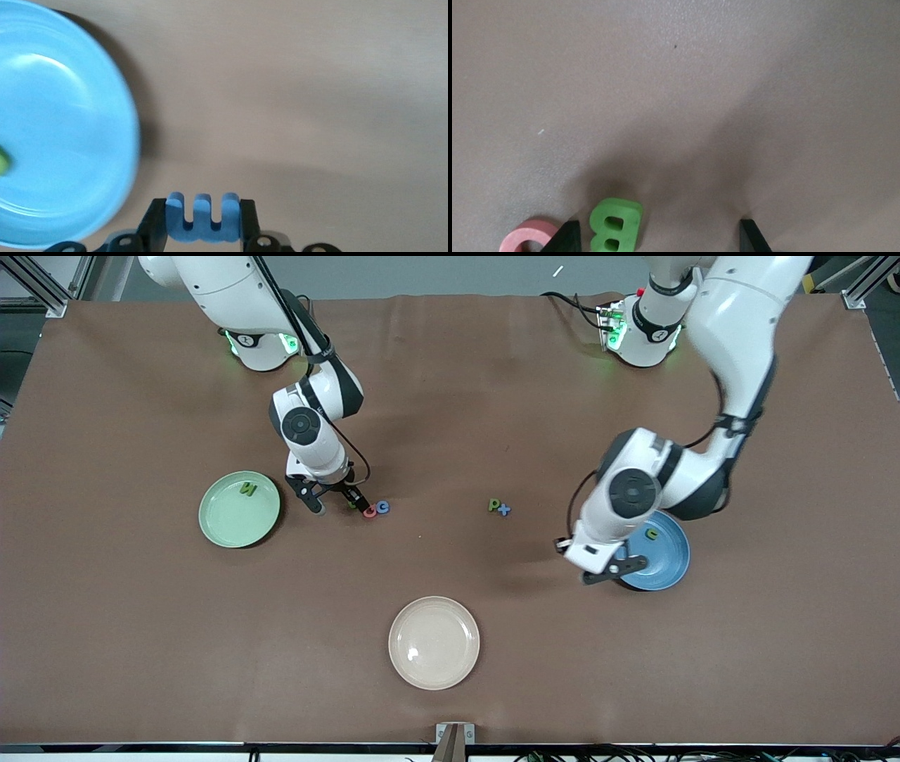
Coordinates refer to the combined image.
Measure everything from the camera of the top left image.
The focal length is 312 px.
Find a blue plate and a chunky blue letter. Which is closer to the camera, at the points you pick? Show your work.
Blue plate: pixel (42, 99), depth ≈ 25.1 cm
Chunky blue letter: pixel (204, 218), depth ≈ 14.7 cm
Comparison: 14.7 < 25.1
Answer: chunky blue letter
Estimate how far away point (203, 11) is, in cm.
23.6
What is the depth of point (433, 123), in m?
0.242
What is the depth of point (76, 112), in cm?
25.1
